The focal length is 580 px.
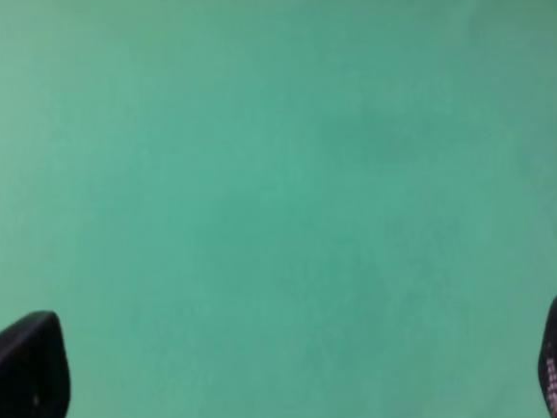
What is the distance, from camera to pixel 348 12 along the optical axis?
1.689 feet

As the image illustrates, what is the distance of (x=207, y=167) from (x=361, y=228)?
0.118 metres

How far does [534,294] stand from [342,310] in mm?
129

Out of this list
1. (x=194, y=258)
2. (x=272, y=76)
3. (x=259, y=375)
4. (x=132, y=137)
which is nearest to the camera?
(x=259, y=375)

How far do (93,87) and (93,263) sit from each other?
0.149 metres

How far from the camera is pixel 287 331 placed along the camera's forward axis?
365mm

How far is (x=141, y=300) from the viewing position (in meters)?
0.367

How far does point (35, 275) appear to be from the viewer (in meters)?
0.369

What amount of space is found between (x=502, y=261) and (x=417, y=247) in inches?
2.27

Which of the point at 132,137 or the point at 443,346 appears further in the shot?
the point at 132,137

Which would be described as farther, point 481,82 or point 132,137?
point 481,82

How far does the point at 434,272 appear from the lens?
1.293 ft

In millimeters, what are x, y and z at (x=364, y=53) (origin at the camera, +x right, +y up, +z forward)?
(72, 131, 491)

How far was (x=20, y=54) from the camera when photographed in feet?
1.504

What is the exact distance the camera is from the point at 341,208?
0.413 m

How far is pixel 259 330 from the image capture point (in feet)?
1.193

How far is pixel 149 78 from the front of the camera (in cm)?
45.8

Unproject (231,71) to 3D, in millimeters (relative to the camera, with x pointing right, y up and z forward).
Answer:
(-38, 110, 469)

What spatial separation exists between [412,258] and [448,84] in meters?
0.166

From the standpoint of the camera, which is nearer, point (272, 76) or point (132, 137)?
point (132, 137)

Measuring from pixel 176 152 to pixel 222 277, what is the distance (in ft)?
0.341

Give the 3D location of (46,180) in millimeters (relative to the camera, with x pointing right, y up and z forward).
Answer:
(-159, 20, 404)

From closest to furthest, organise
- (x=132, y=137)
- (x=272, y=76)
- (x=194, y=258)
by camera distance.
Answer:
(x=194, y=258)
(x=132, y=137)
(x=272, y=76)
